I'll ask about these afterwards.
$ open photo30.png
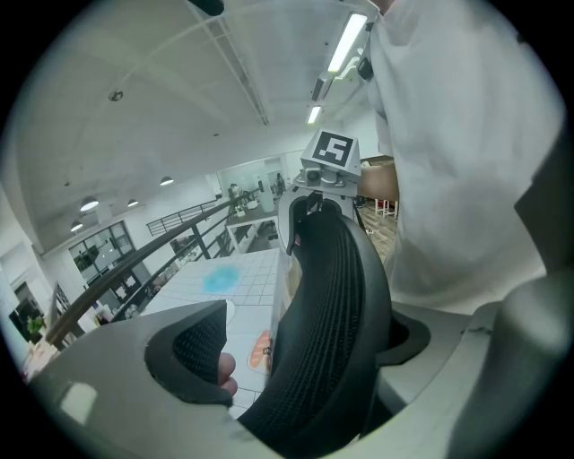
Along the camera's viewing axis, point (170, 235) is 105.4 cm out.
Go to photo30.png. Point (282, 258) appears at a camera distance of 87.8 cm.
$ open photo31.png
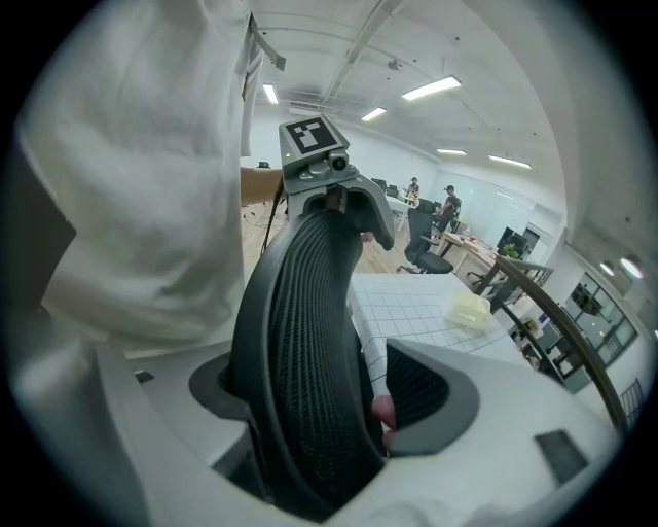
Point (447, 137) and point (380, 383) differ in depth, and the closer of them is point (380, 383).
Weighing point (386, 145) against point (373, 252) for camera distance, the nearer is point (373, 252).
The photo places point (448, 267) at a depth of 165.6 cm.
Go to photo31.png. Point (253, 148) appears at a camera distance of 409.6 cm.
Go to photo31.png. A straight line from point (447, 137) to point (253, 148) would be 681.3 cm long.
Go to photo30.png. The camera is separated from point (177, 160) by 416.1 cm.
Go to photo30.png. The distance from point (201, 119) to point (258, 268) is 480.5 cm.
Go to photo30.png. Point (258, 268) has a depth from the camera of 74.0 cm.
